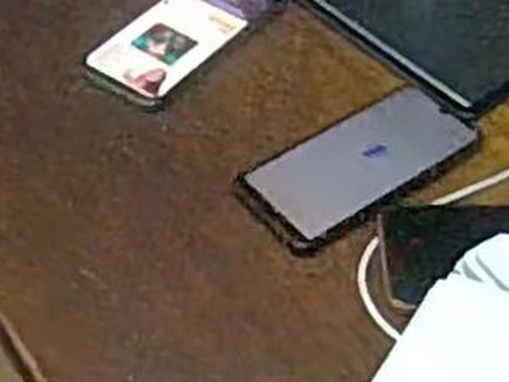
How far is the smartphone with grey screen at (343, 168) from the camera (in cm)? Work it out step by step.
Edges: (266, 223), (460, 118)
Actual size ≈ 15.2 cm
Size in pixels = √((460 − 266)² + (223 − 118)²) = 221 px
Focal length ≈ 1070 px
Distance = focal length × actual size ÷ size in pixels = 1070 × 15.2 ÷ 221 = 73.6 cm
